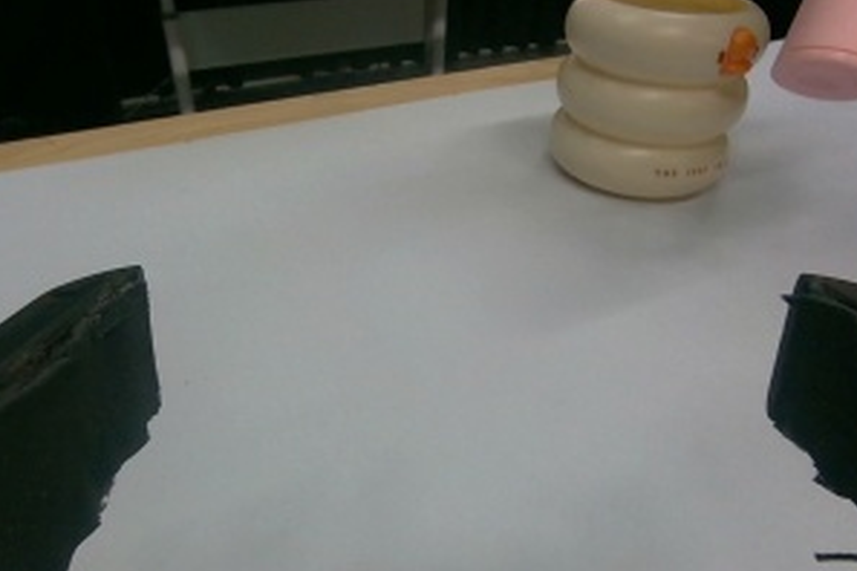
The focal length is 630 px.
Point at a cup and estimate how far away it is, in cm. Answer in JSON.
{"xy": [665, 36], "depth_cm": 30.0}
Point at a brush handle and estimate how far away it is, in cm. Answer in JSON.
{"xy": [829, 62], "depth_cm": 19.7}
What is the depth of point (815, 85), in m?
0.207
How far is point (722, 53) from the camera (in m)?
0.298
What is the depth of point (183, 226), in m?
0.321
